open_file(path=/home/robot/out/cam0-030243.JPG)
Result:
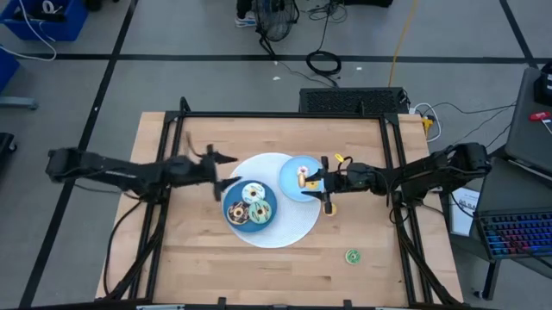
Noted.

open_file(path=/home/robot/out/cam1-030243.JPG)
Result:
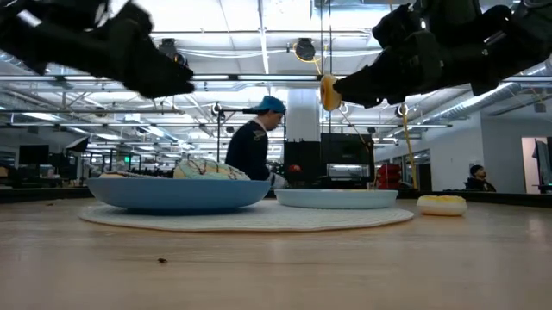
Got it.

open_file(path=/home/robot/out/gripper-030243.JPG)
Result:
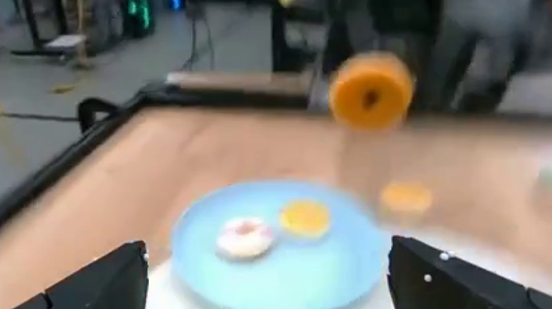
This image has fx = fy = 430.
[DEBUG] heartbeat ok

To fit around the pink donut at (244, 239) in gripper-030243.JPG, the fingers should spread 5.2 cm.
